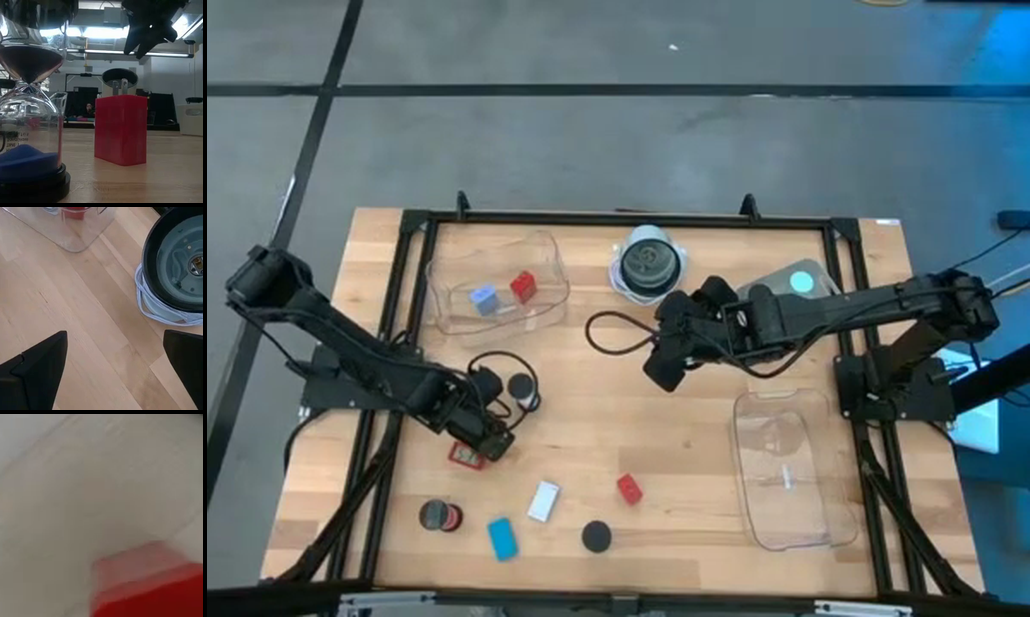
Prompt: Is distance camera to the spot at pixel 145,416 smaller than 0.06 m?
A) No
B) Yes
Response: A

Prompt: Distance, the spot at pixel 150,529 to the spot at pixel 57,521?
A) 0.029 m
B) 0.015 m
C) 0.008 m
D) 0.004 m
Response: A

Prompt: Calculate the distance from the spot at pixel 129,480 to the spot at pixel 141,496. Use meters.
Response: 0.006 m

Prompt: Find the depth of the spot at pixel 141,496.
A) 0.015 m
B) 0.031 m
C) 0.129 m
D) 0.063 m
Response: C

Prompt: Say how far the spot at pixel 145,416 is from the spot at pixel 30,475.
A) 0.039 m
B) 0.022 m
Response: A

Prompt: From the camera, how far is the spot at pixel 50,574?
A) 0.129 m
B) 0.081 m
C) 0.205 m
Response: A

